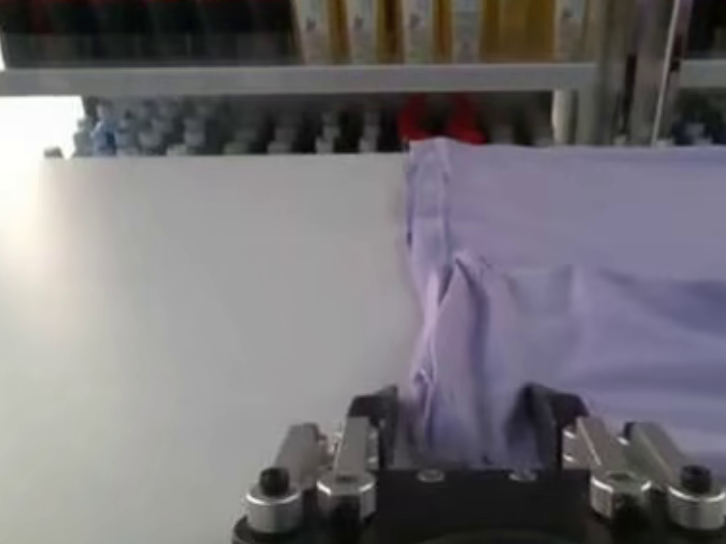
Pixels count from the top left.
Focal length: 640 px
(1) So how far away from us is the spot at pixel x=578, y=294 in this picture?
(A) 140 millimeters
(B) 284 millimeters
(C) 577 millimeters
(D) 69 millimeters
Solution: B
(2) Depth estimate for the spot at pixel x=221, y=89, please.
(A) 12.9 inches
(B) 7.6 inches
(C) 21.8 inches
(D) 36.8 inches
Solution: D
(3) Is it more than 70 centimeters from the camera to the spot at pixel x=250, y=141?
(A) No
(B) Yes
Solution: B
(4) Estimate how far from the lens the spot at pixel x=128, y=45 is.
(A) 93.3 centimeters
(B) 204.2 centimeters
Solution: A
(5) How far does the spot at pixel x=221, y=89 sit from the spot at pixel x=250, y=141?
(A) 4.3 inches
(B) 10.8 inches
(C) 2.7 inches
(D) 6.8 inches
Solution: D
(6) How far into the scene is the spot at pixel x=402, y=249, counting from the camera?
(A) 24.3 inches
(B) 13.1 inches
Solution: B
